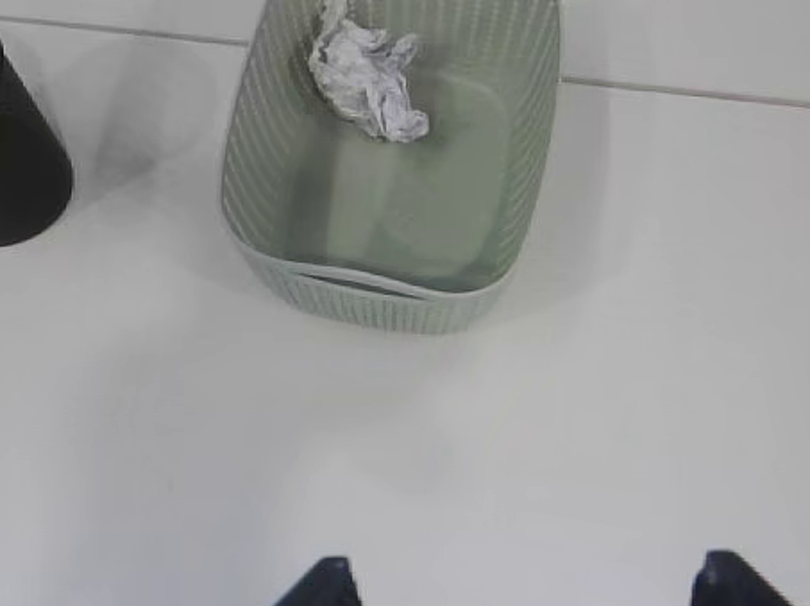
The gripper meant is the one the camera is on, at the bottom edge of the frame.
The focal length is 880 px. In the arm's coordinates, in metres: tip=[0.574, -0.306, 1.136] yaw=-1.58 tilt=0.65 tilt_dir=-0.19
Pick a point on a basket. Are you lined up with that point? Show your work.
Basket: at (394, 236)
Where the gripper would land if lowered straight down: (419, 584)
Gap right in the image ≈ -0.017 m
Gap up in the image ≈ 0.202 m
Image right, in the arm's axes = (cos(yaw), sin(yaw)) = (cos(-1.58), sin(-1.58)) = (-0.009, -1.000)
Image up, in the arm's axes = (-sin(yaw), cos(yaw)) = (1.000, -0.009)
Move = gap right × image right + gap up × image up = -0.017 × (-0.009, -1.000) + 0.202 × (1.000, -0.009) = (0.202, 0.015) m
Goal = tip + move = (0.574, -0.306) + (0.202, 0.015) = (0.776, -0.291) m
Length of the move = √(0.202² + 0.015²) = 0.203 m
Lined up (within 0.02 m)? 0.203 ≥ 0.02, so no
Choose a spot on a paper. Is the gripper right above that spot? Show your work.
Paper: at (358, 67)
Where the gripper would land if lowered straight down: (419, 584)
Gap right in the image ≈ -0.039 m
Gap up in the image ≈ 0.280 m
Image right, in the arm's axes = (cos(yaw), sin(yaw)) = (cos(-1.58), sin(-1.58)) = (-0.009, -1.000)
Image up, in the arm's axes = (-sin(yaw), cos(yaw)) = (1.000, -0.009)
Move = gap right × image right + gap up × image up = -0.039 × (-0.009, -1.000) + 0.280 × (1.000, -0.009) = (0.280, 0.036) m
Goal = tip + move = (0.574, -0.306) + (0.280, 0.036) = (0.854, -0.270) m
Length of the move = √(0.280² + 0.036²) = 0.282 m
Lined up (within 0.02 m)? 0.282 ≥ 0.02, so no
